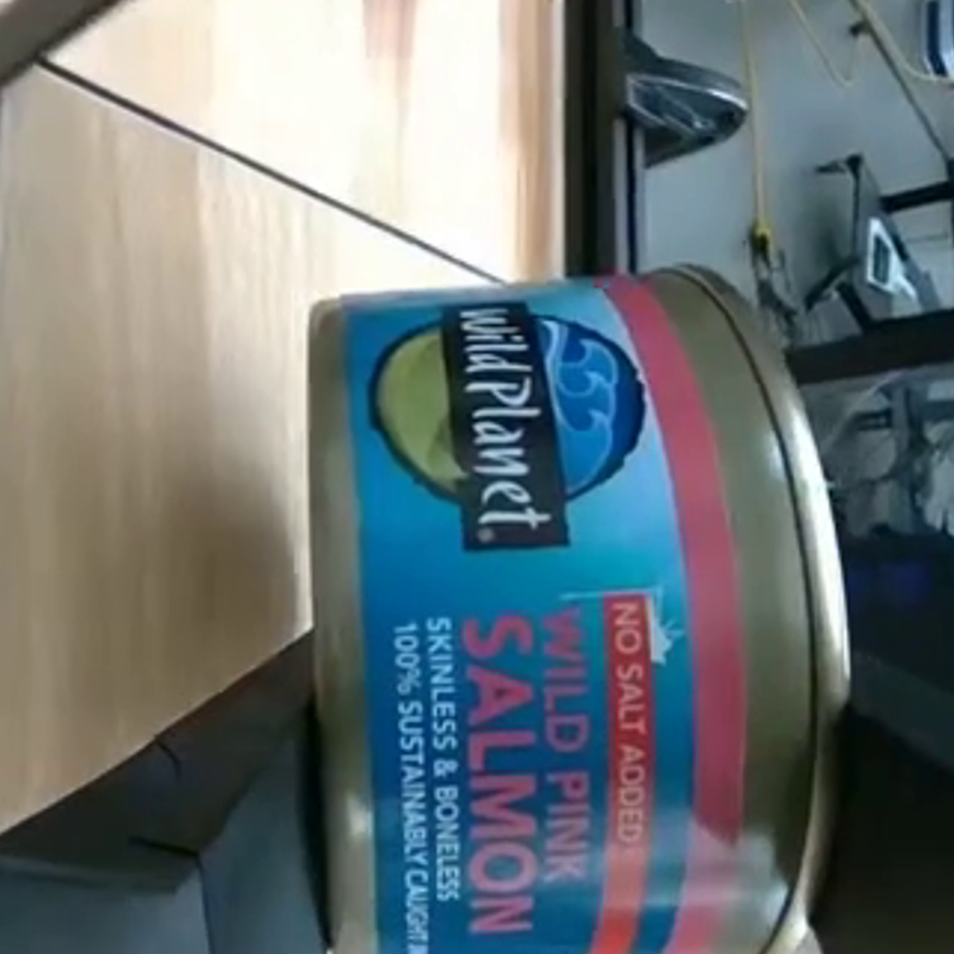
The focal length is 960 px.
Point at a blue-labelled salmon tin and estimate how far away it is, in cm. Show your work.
Position in the image: (569, 625)
Edge pixels: (313, 639), (842, 622)
Apparent size = sqrt((842 - 313)^2 + (639 - 622)^2) = 529 px
True size ≈ 4.5 cm
Distance from the camera = focal length * true size / apparent size = 960 * 4.5 / 529 = 8.2 cm
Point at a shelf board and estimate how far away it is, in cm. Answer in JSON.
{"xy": [254, 343], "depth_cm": 15.6}
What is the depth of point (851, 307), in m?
3.022
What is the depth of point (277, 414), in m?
0.159
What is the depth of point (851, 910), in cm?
8.2
